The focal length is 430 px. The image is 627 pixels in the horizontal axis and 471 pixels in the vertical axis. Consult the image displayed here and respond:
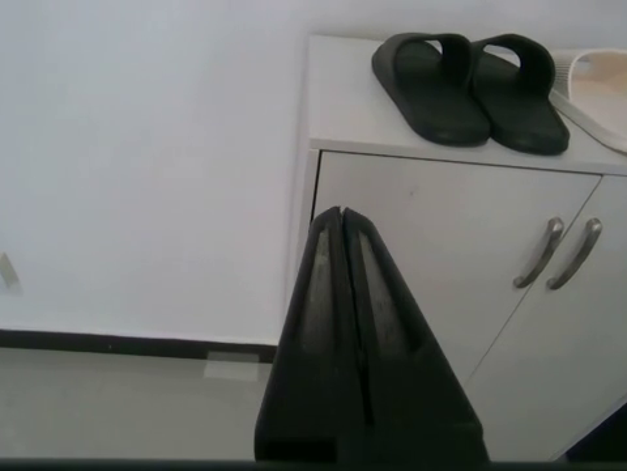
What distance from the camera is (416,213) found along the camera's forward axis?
41.4 centimetres

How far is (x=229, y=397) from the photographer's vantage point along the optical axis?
1.038 meters

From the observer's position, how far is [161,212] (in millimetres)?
797

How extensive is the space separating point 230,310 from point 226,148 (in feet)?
1.393

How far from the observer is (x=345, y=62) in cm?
52.1

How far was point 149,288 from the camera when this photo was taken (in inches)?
36.68

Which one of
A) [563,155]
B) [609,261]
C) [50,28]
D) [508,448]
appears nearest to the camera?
[563,155]

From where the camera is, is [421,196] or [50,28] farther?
[50,28]

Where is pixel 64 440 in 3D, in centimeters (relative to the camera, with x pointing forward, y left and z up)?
(92.3, 56.1, -46.0)

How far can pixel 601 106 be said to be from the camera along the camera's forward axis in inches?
18.22

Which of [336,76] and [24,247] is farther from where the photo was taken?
[24,247]

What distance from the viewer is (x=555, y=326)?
1.839ft

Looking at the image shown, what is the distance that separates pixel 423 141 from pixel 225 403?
2.880 ft

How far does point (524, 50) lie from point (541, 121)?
104 millimetres

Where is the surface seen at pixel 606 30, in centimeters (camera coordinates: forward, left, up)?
(63.3, -43.5, 30.4)

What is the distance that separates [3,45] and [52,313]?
0.615 meters

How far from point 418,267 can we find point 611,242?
21.3 centimetres

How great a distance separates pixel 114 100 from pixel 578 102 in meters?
0.636

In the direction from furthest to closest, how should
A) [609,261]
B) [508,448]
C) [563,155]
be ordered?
1. [508,448]
2. [609,261]
3. [563,155]

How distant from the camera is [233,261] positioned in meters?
0.880

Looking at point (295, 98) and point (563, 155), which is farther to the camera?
point (295, 98)

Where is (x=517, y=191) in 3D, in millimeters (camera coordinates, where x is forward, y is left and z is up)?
(404, -193, 41)

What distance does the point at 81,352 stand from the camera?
3.476 feet
